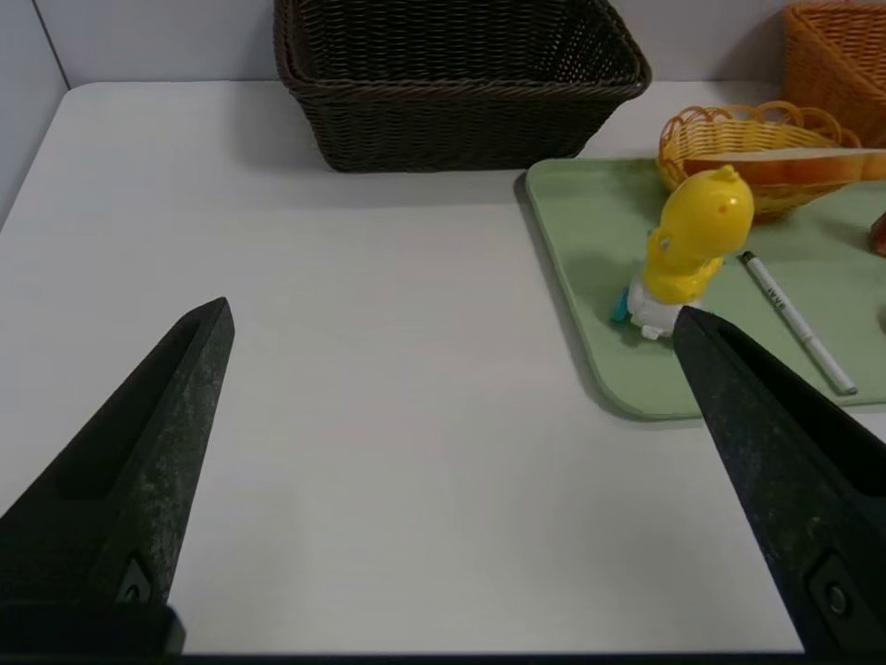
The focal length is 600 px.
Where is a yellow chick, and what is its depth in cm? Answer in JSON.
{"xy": [708, 211], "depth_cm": 34.8}
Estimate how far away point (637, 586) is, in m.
0.317
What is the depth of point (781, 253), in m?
0.492
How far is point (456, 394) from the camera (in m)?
0.389
